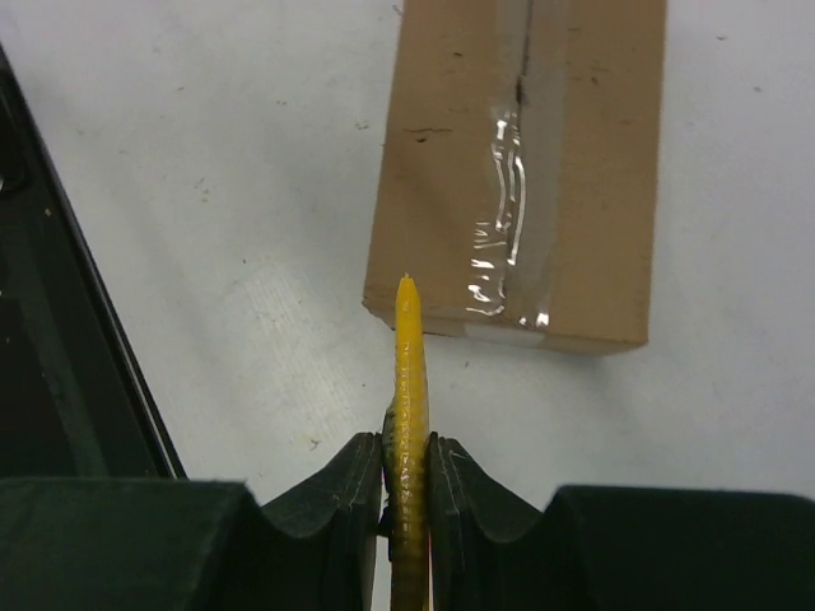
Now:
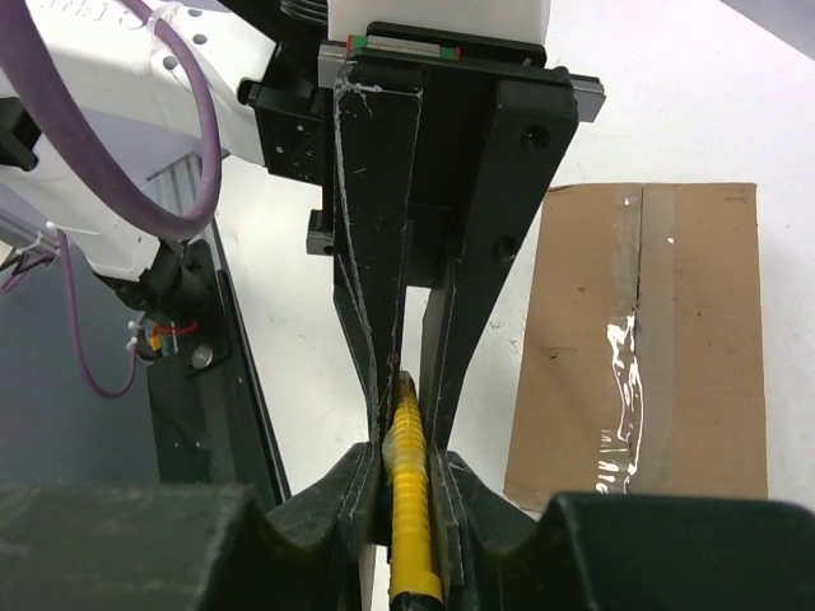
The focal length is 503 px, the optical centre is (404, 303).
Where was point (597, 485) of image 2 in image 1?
[470, 286]
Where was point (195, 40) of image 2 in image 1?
out of view
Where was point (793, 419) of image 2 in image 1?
[677, 215]
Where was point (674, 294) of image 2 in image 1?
[567, 56]
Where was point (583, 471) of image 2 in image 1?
[455, 272]
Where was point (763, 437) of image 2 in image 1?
[652, 218]
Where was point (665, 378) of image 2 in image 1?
[551, 158]
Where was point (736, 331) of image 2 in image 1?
[634, 99]
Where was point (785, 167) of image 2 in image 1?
out of view
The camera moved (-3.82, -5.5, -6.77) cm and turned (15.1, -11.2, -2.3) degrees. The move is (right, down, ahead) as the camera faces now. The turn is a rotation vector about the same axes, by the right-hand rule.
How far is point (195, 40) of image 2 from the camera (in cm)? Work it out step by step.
In image 1: out of view, so can't triangulate
Depth ≈ 24.2 cm
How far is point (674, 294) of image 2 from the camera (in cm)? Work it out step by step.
In image 1: (567, 56)
Lens distortion: small
Corrected for the turn = (567, 56) rotated by (-15.1, 11.2, 2.3) degrees = (672, 200)
Shift in y = 200 − 294 = -94 px
Pixels from centre = 200 − 303 = -103 px
Depth = (focal length × move down − pixels from centre × move ahead) ÷ shift = (503 × (-5.5) − (-103) × (-6.77)) ÷ (-94) = (-2766.5 − 697.31) ÷ (-94) = -3463.81 ÷ (-94) = 36.8 cm
